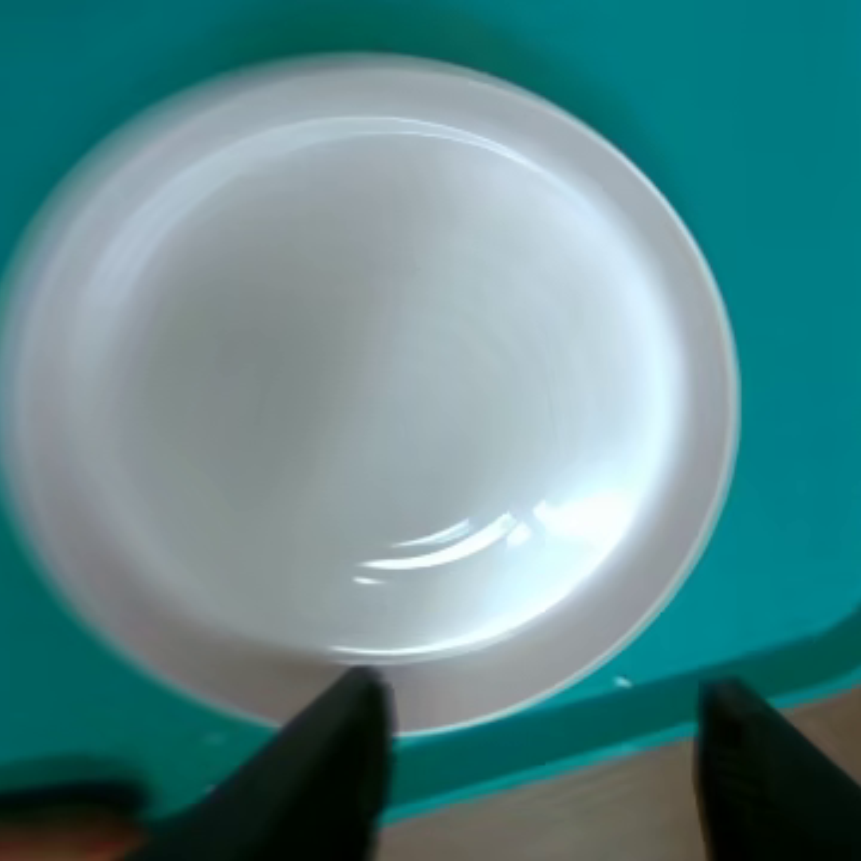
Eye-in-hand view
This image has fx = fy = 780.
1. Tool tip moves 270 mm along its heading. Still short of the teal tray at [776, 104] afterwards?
Nope.
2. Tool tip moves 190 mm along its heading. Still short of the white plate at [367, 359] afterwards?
Nope.
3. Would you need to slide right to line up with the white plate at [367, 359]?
Nope.
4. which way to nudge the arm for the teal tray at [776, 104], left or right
Hmm, right.
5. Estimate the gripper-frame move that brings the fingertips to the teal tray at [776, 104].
Move 64 mm right, 60 mm up and 164 mm forward.
